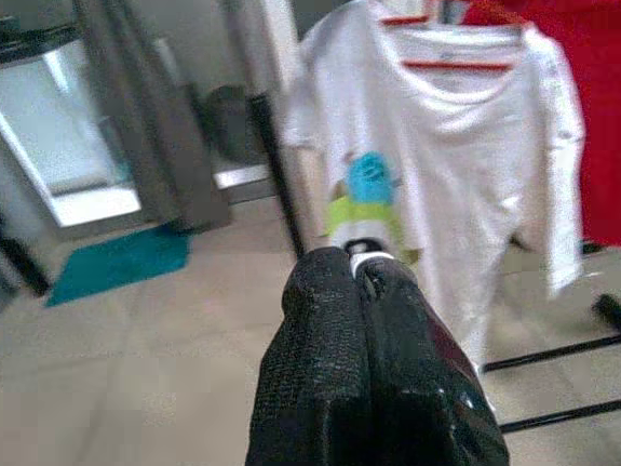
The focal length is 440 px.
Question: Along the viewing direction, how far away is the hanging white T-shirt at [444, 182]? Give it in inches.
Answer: 21.9

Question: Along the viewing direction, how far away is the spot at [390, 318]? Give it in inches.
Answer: 2.7

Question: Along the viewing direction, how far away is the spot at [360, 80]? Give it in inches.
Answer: 22.3

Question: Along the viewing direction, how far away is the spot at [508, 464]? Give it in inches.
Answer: 2.4

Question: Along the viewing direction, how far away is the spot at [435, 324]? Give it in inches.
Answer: 2.8

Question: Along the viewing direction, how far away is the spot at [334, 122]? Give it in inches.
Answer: 24.4

